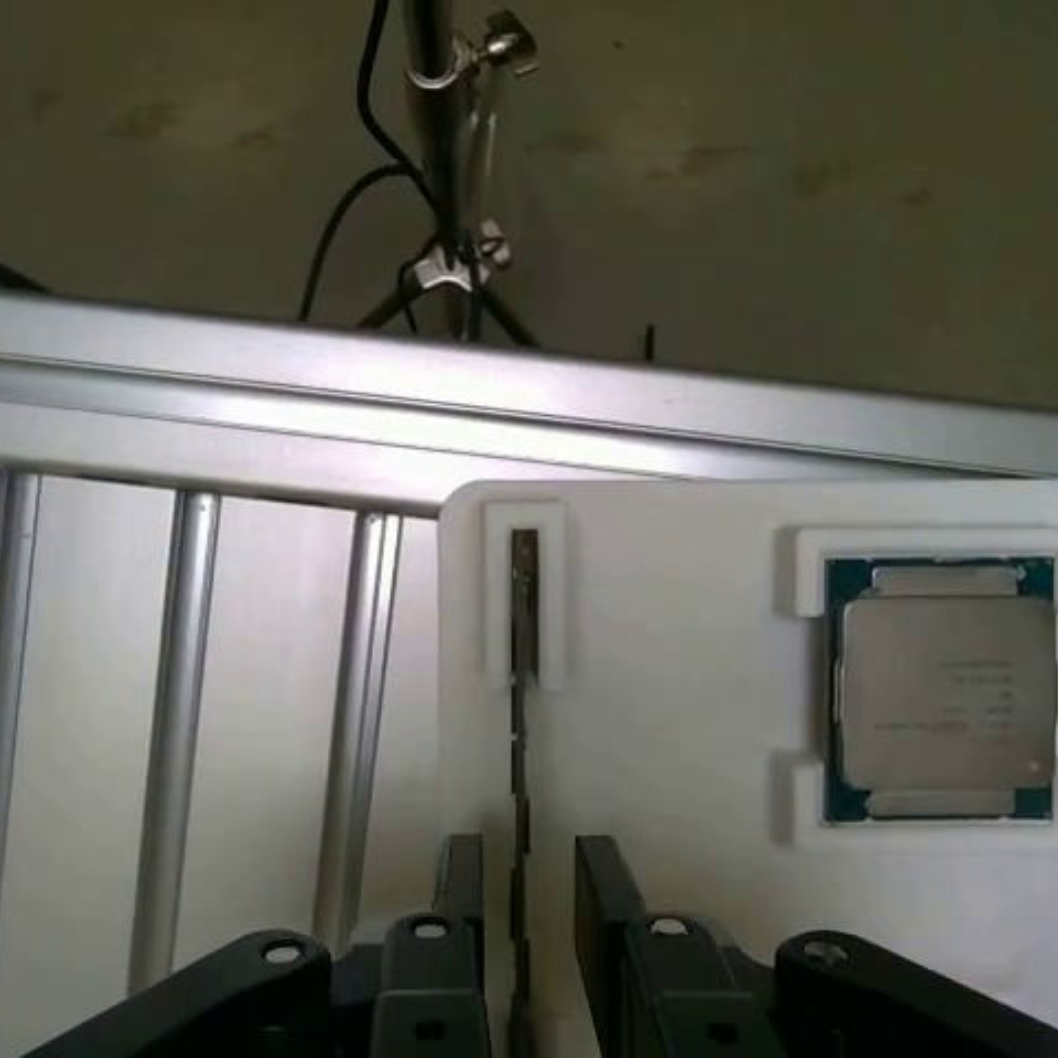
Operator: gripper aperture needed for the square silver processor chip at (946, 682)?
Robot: 42 mm
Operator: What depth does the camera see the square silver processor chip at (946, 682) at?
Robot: 167 mm
